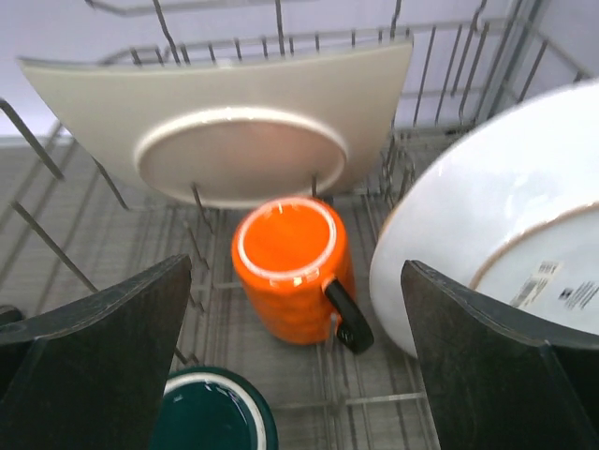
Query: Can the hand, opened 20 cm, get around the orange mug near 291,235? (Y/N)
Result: Y.
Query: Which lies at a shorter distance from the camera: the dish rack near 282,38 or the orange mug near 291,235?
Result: Of the dish rack near 282,38 and the orange mug near 291,235, nearest the camera position is the orange mug.
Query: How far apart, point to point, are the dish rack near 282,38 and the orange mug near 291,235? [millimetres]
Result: The direct distance between the dish rack near 282,38 and the orange mug near 291,235 works out to 252 mm.
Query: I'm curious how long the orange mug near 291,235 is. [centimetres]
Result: Tip to tip, the orange mug near 291,235 measures about 12 cm.
